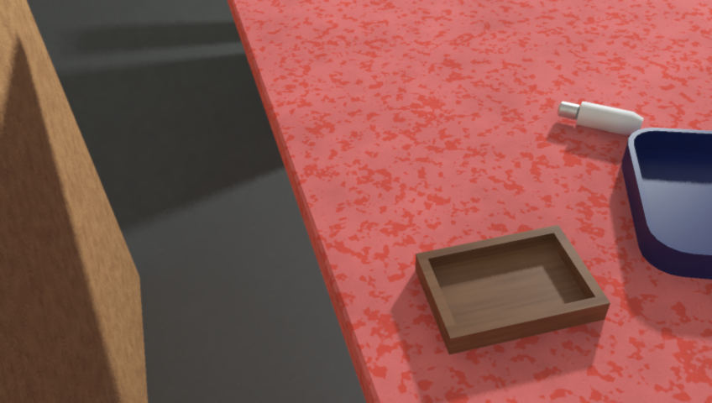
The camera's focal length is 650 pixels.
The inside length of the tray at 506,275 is 70 mm.
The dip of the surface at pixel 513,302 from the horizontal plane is 0°.
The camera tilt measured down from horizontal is 42°.
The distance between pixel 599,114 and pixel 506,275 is 151 mm.
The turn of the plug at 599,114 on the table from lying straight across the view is 26°.
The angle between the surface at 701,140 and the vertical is 0°.
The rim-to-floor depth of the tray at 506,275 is 8 mm.
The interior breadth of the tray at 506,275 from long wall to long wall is 45 mm.
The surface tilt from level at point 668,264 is 90°.
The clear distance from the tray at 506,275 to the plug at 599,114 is 108 mm.
